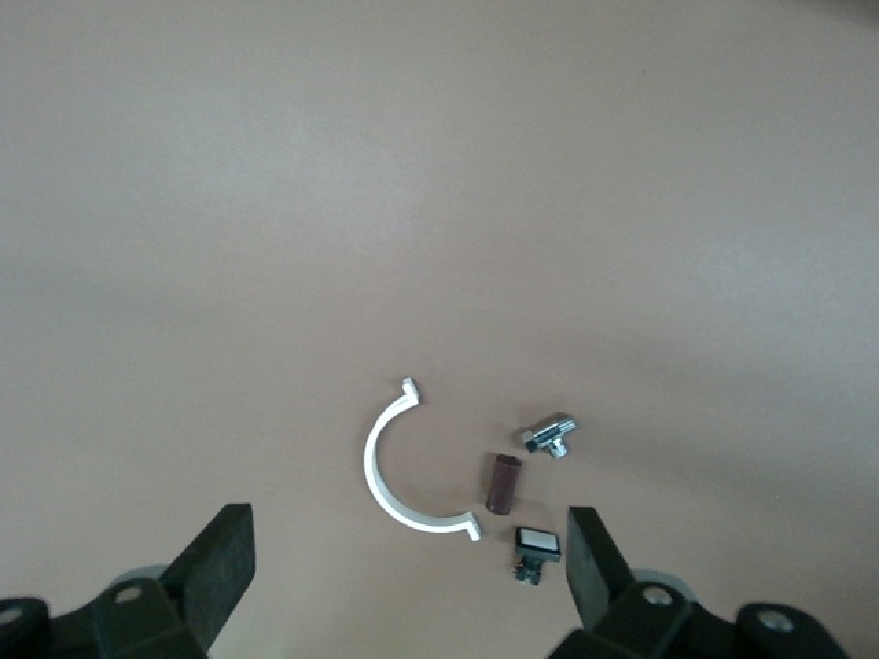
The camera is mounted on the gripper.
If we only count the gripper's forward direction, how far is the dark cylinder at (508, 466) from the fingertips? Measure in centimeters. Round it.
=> Approximately 41 cm.
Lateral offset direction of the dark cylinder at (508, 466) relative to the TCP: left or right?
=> Right.
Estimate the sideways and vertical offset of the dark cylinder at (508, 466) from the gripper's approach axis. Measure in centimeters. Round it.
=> 8 cm to the right; 12 cm down.
